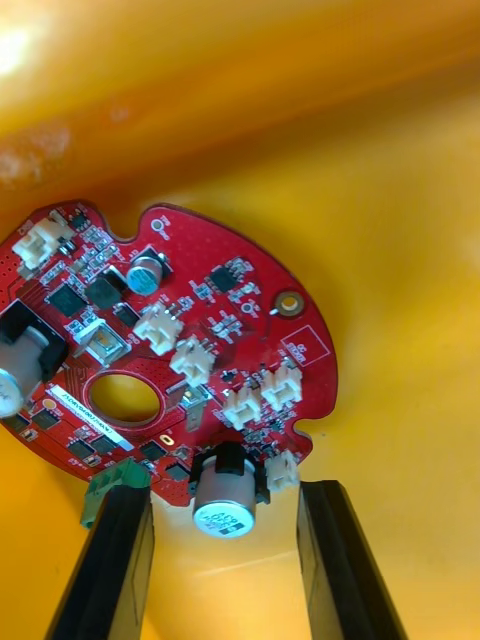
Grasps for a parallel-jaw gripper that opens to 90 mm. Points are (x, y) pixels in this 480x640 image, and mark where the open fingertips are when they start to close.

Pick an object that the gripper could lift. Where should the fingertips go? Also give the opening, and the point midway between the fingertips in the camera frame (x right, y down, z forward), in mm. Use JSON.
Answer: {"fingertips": [[208, 390], [252, 542]], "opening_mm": 60, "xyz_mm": [1, 45, 106]}

